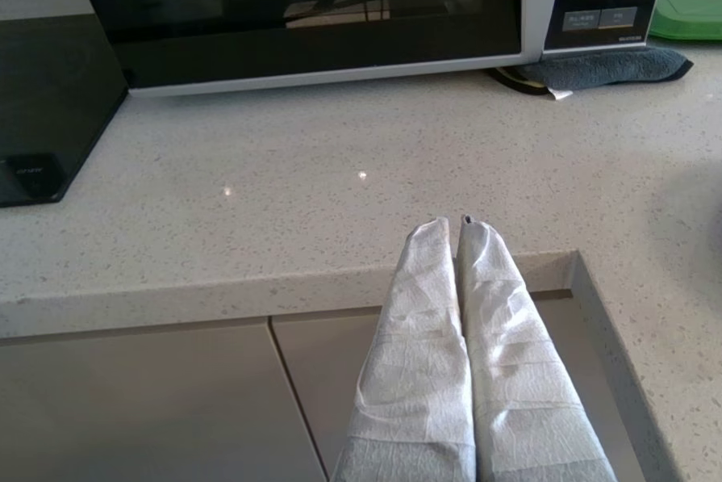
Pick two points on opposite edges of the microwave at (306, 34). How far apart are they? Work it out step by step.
Real size ≈ 48.3 cm
Endpoints: (106, 34), (647, 34)
Apparent size = 647 - 106 = 541 px
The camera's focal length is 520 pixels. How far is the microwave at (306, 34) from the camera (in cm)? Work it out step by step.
Depth = focal length * real size / apparent size = 520 * 48.3 / 541 = 46.4 cm
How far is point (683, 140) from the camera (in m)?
0.43
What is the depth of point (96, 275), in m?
0.36
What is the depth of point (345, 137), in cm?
46.0
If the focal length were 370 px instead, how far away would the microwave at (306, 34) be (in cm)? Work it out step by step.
Depth = focal length * real size / apparent size = 370 * 48.3 / 541 = 33.0 cm
